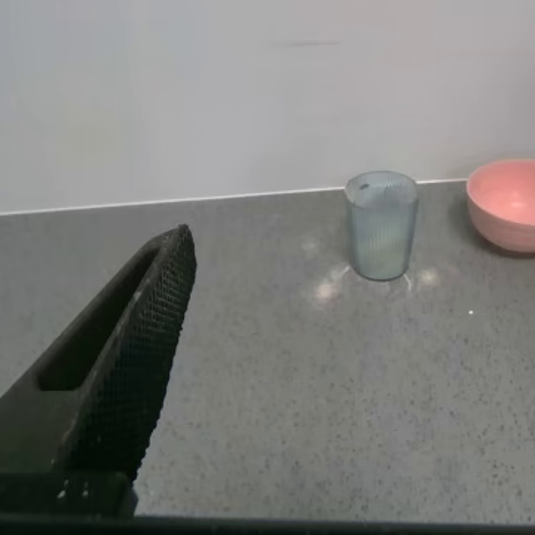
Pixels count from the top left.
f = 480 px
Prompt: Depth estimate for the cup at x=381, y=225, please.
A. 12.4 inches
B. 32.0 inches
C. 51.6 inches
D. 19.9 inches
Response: D

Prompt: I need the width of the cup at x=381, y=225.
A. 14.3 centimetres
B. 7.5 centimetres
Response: B

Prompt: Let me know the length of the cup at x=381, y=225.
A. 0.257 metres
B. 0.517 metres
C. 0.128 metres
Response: C

